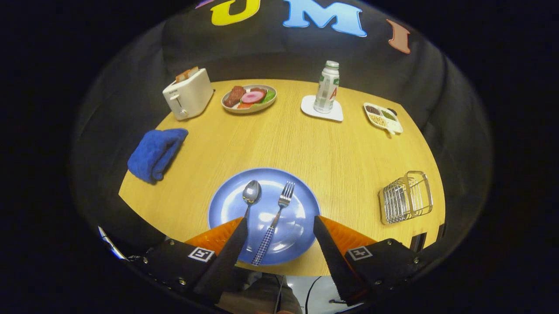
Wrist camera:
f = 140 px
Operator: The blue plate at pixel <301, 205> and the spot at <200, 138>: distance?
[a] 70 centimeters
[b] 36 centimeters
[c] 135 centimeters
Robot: b
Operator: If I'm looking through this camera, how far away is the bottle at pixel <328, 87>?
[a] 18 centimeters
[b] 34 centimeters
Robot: b
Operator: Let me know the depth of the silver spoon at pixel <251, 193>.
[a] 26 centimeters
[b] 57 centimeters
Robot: a
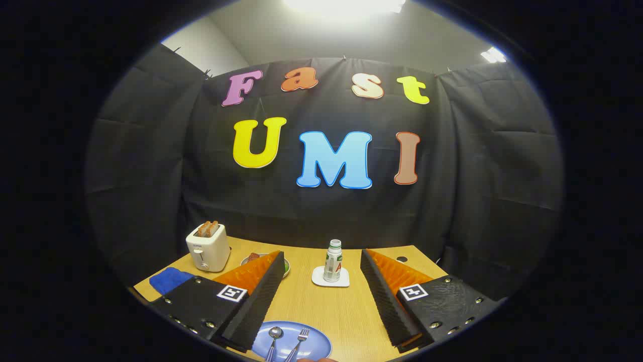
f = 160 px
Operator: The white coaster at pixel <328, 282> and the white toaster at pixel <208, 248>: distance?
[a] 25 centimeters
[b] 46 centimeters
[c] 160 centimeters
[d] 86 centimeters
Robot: b
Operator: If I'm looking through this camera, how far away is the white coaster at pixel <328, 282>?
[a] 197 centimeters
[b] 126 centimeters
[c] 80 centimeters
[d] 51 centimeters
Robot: d
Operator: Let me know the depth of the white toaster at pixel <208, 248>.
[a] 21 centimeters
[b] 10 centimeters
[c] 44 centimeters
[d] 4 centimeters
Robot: c
